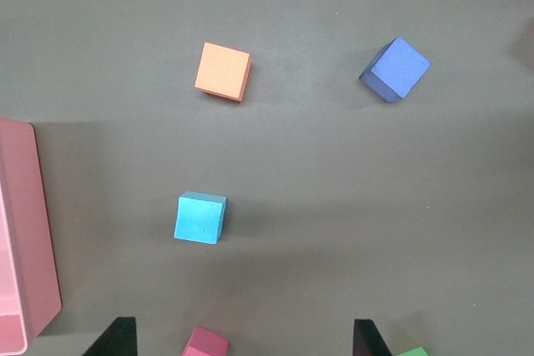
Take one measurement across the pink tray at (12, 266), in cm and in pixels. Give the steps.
True size: about 31.7 cm
Edges: (12, 121), (12, 354)
Size in pixels = 354 - 121 = 233 px
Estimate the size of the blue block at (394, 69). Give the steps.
True size: about 7.2 cm
Edges: (377, 92), (412, 48)
Size in pixels = sqrt((412 - 377)^2 + (92 - 48)^2) = 56 px
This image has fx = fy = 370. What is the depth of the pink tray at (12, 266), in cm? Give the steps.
Distance = focal length * true size / size in pixels = 370 * 31.7 / 233 = 50.3 cm
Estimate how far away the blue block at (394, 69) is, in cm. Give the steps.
Distance = focal length * true size / size in pixels = 370 * 7.2 / 56 = 47.6 cm
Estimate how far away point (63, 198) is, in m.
0.566
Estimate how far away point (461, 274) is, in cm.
59.7
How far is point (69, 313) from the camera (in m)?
0.594
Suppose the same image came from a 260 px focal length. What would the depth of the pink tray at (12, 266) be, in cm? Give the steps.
Distance = focal length * true size / size in pixels = 260 * 31.7 / 233 = 35.4 cm
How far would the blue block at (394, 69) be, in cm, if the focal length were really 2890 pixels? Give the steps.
Distance = focal length * true size / size in pixels = 2890 * 7.2 / 56 = 371.6 cm
